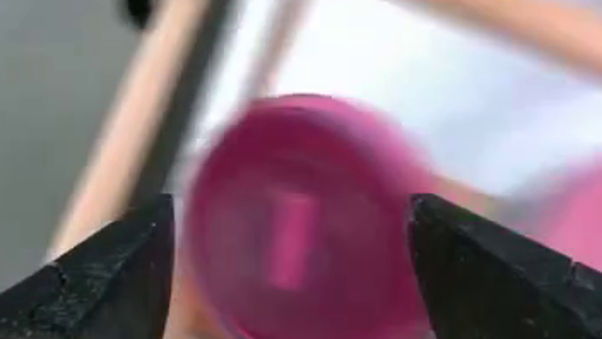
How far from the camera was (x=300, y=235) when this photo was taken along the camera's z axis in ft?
0.74

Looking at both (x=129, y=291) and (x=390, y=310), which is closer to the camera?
(x=129, y=291)

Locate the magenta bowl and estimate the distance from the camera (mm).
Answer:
(289,230), 225 mm

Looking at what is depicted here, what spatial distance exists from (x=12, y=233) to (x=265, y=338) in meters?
0.99

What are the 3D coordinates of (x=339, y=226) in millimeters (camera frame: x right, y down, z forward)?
(15, 22, 225)

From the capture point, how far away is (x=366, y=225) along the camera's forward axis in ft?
0.73

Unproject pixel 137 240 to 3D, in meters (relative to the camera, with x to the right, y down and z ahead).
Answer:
(-0.025, 0.011, 0.082)

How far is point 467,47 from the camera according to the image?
397 mm

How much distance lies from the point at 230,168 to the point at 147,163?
0.270 ft

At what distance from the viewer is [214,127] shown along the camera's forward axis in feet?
1.03

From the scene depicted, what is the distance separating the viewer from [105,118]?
1.16m

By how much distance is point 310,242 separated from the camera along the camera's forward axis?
0.23 m

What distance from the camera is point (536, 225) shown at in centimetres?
21.2

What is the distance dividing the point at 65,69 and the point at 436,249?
124.0cm

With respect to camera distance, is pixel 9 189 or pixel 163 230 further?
pixel 9 189

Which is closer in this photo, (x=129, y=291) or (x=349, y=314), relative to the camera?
(x=129, y=291)

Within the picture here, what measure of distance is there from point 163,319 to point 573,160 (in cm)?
35.6

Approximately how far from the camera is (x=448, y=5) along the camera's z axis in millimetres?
182
